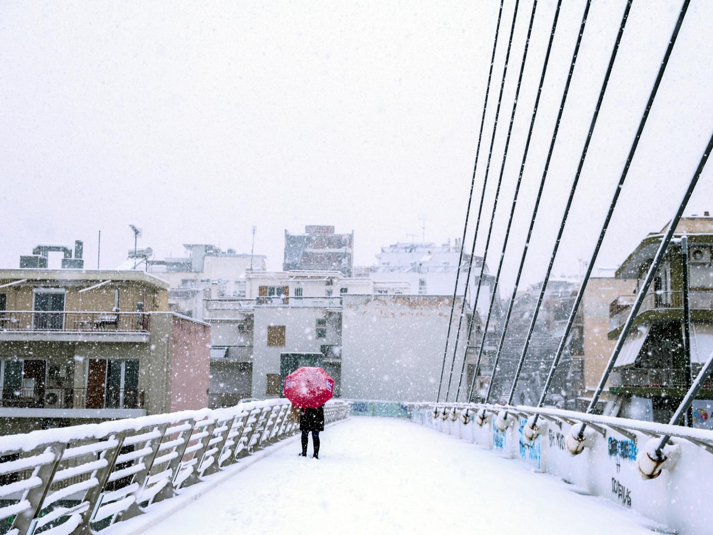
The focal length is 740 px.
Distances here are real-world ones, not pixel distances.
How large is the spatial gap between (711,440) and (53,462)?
15.4 feet

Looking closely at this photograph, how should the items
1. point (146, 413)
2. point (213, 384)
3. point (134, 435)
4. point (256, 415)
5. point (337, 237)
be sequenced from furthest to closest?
point (337, 237)
point (213, 384)
point (146, 413)
point (256, 415)
point (134, 435)

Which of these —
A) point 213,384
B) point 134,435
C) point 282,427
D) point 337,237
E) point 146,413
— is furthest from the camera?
point 337,237

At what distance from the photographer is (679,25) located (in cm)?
1058

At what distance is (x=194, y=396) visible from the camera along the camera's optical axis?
37213mm

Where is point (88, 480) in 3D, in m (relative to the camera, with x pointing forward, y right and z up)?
(5.33, -1.92, -1.52)

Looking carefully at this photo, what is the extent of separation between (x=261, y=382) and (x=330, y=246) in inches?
967

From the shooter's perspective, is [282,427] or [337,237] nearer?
[282,427]

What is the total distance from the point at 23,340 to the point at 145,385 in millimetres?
6141

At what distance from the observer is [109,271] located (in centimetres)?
3635

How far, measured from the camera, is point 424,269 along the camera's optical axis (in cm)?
7570

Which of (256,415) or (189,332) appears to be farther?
(189,332)

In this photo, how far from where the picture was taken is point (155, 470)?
13.4m

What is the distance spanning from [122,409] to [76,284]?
775 centimetres

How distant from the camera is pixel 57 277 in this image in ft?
119

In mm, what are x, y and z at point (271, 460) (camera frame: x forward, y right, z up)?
(12614, -1441, -3285)

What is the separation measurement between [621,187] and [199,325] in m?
29.1

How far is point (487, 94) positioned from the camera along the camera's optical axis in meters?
23.9

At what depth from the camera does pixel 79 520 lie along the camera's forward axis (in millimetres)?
5254

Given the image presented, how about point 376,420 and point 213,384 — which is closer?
point 376,420

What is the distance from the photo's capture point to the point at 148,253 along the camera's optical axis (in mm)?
52174

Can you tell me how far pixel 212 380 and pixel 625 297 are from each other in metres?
31.3

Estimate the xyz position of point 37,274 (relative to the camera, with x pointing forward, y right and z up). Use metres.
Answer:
(36.57, -15.62, -0.34)
